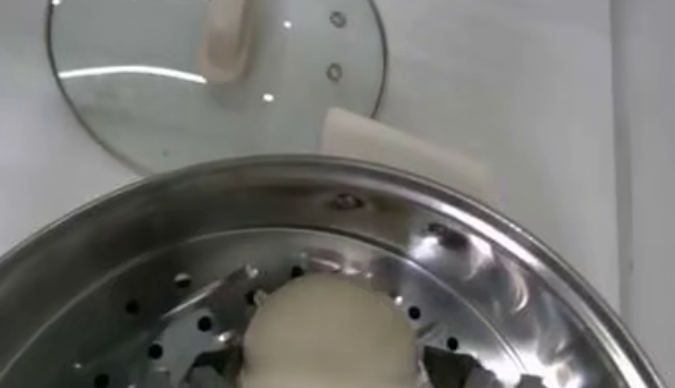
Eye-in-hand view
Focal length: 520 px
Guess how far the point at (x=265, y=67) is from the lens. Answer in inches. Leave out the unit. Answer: 17.8
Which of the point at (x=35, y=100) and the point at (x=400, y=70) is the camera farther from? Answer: point at (x=400, y=70)
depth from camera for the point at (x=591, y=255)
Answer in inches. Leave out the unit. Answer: 18.7
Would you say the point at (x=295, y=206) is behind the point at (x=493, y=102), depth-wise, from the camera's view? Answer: no
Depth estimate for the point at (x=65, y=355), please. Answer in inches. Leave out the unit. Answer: 8.9
